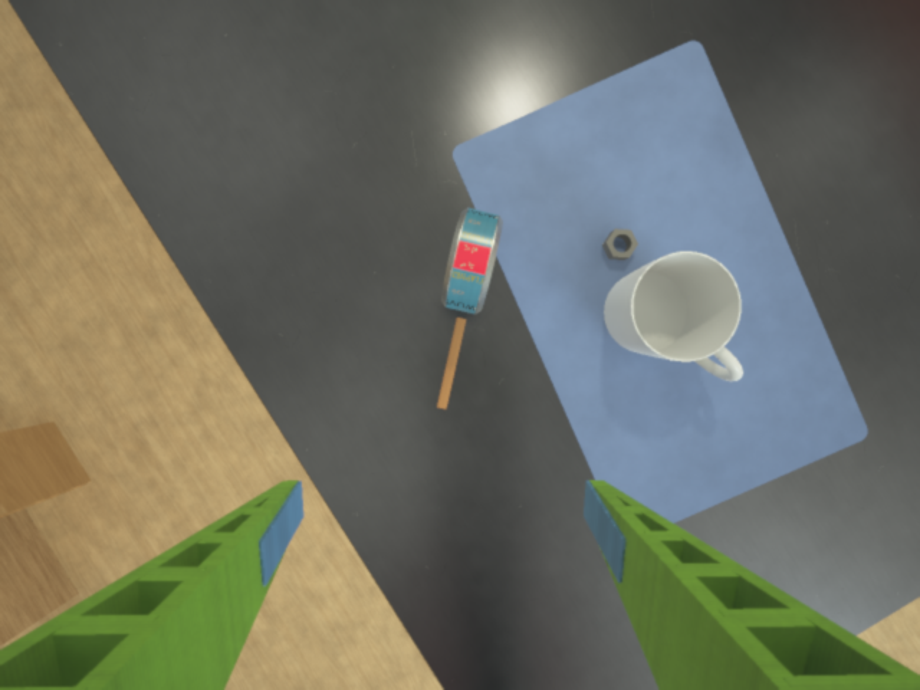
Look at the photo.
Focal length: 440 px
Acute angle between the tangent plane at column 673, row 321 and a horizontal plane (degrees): 0
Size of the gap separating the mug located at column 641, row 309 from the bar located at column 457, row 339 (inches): 5.2
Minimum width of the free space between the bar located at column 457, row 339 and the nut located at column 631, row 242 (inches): 5.8
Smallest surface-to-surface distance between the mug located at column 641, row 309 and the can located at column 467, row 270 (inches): 4.4
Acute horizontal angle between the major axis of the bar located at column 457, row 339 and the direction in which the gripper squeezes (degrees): 78
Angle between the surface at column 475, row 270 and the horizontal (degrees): 18
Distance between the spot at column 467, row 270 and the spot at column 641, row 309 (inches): 7.3
